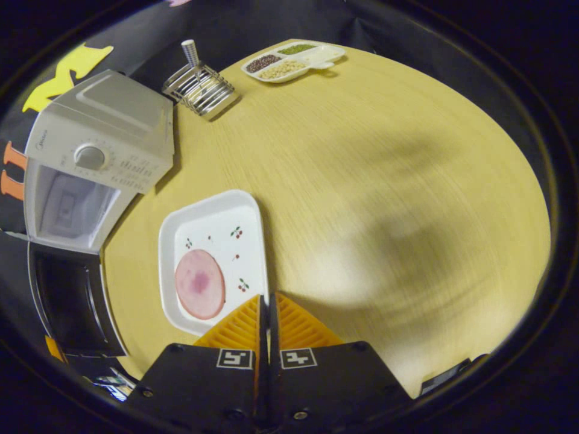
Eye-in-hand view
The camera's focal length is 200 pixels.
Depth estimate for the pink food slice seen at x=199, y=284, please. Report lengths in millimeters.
178 millimeters
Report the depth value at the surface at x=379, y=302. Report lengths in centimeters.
12.5 centimeters
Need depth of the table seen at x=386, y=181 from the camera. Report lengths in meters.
0.147 meters
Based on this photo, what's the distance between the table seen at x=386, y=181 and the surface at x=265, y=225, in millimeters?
118 millimeters
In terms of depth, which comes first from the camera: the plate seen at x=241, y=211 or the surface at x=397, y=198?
the surface at x=397, y=198
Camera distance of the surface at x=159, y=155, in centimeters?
21.8 centimeters
